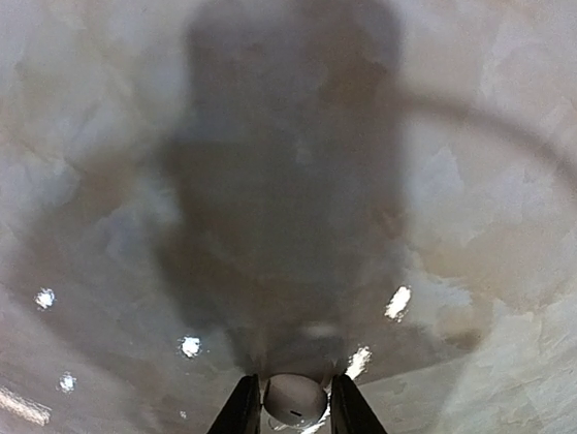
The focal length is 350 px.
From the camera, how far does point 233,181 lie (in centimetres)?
6.5

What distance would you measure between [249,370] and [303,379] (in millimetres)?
16

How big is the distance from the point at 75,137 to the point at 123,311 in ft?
0.152

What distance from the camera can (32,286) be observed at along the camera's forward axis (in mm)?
81

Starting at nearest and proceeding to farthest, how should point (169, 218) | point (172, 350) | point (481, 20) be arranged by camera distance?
1. point (481, 20)
2. point (169, 218)
3. point (172, 350)

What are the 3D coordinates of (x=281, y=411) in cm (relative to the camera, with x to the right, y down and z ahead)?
(-0.2, 5.2, 8.5)

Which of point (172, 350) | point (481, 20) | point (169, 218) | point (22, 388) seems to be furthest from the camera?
point (22, 388)

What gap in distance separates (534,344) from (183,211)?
115mm

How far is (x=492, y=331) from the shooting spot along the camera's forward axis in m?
0.088

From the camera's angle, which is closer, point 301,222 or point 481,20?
point 481,20

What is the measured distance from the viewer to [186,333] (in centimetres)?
8.6

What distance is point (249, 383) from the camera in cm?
8.6

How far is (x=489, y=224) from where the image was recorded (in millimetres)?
70

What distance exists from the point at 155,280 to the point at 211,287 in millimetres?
13

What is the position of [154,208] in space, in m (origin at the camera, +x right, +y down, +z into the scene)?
(-0.027, -0.002, 0.068)

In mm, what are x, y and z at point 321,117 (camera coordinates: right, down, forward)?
(6, -17, 59)

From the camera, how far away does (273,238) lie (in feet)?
0.235

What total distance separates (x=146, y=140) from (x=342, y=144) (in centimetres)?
3.6

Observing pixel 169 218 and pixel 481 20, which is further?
pixel 169 218

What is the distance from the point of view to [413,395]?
0.102 metres

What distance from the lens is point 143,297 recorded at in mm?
80

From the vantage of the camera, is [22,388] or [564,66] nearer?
[564,66]

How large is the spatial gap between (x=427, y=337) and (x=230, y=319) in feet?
0.173
